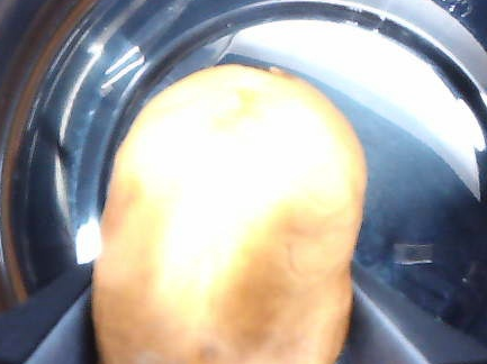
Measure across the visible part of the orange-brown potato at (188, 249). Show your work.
Physical size: about 4.8 cm
Edges: (101, 239), (349, 268)
Size in the image = sqrt((349 - 101)^2 + (268 - 239)^2) = 250 px
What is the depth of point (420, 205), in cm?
17.7
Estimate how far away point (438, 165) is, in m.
0.175
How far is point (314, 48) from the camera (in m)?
0.179
